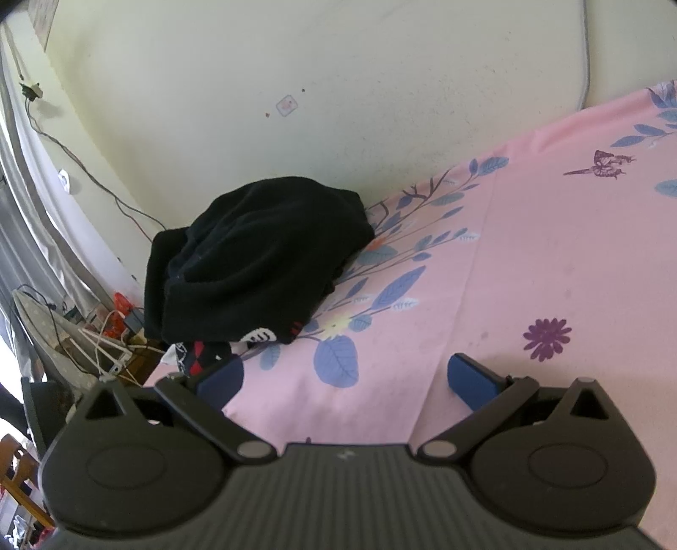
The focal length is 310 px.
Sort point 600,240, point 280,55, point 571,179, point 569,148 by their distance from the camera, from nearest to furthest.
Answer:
point 600,240 < point 571,179 < point 569,148 < point 280,55

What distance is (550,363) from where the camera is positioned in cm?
12.1

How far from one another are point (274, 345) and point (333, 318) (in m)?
0.077

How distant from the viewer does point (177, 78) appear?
430 millimetres

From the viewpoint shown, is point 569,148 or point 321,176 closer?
point 569,148

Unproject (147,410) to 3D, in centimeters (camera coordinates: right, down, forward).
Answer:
(-5.8, 3.7, 7.2)

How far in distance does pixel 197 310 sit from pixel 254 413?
0.131m

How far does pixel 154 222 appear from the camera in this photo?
720 mm

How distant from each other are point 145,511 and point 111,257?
916 mm

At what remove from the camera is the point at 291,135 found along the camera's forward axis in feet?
1.480

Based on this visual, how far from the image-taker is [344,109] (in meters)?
0.393

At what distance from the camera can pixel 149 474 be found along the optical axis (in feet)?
0.136

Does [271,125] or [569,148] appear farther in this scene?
[271,125]

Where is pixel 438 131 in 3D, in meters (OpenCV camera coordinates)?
(0.120, -0.196, 0.366)

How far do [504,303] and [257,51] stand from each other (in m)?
0.465

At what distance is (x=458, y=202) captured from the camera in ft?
1.092

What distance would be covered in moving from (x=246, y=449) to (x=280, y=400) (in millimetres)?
194

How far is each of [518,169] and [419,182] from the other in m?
0.157

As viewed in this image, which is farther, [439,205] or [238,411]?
[439,205]

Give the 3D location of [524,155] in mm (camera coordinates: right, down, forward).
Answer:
(213, -152, 314)

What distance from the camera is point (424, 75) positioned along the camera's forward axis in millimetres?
319

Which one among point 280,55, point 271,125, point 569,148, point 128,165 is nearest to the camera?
point 569,148

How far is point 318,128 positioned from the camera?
16.86 inches
